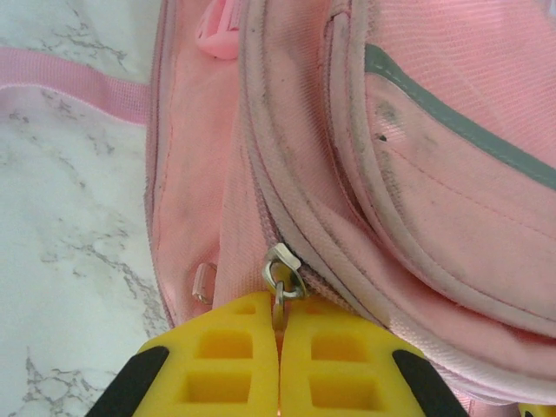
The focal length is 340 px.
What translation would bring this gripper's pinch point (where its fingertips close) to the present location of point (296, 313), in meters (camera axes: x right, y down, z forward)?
(0.004, -0.005, -0.017)

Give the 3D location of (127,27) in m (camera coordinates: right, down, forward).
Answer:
(-0.087, -0.104, 0.195)

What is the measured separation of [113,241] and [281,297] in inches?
5.08

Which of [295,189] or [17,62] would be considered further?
[17,62]

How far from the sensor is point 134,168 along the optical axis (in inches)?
7.26

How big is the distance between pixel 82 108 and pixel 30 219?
0.208 ft

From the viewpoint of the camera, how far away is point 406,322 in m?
0.078

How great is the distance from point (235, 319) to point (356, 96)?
6.6 cm

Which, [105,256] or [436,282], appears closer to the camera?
[436,282]

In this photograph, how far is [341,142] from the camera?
0.302 feet

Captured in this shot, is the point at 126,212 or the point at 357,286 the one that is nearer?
the point at 357,286

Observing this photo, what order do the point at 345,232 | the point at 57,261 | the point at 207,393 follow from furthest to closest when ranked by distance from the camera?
1. the point at 57,261
2. the point at 345,232
3. the point at 207,393

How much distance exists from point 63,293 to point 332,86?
0.518 ft

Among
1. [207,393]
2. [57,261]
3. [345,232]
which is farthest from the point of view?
[57,261]

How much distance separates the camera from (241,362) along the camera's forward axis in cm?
6.0

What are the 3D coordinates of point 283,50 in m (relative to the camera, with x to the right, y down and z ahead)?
(0.002, -0.043, 0.093)

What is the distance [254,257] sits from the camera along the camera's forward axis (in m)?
0.089

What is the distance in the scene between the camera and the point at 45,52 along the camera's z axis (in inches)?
7.04

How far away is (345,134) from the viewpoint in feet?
0.301

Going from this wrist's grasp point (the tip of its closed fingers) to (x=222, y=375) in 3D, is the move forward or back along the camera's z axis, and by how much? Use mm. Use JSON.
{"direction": "back", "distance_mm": 37}

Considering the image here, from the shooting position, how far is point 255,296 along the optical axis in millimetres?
87

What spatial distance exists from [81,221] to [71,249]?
1.5 cm

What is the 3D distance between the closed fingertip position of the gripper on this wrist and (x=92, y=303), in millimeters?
119

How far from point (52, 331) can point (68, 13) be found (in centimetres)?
16.8

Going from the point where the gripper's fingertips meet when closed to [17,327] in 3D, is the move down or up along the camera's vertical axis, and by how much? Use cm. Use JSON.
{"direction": "down", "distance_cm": 2.6}

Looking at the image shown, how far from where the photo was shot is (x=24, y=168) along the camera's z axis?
0.167 metres

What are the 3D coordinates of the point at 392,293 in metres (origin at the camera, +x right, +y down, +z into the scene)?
(0.027, 0.020, 0.080)
